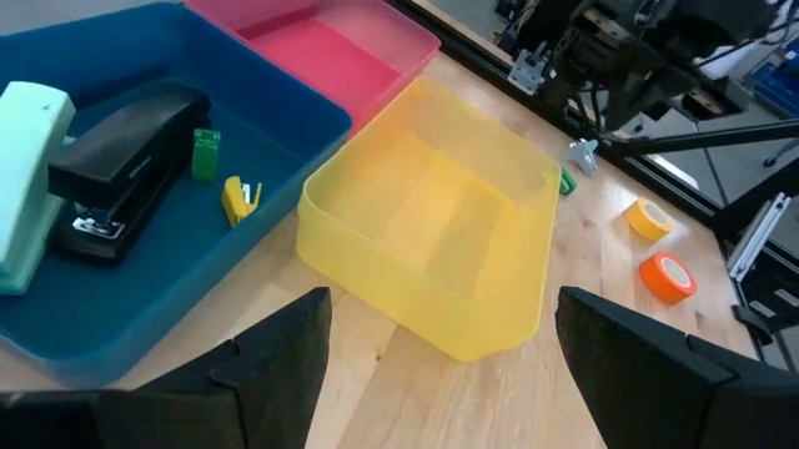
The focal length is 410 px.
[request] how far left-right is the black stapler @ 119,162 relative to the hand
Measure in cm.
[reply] 16.5 centimeters left
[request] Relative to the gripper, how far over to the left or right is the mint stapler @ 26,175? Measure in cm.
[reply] 20.7 centimeters left
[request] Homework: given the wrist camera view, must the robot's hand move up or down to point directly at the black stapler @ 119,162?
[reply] up
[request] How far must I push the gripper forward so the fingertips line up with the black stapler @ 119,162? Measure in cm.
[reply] 12.1 centimeters
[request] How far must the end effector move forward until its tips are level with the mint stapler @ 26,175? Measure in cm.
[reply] 10.9 centimeters
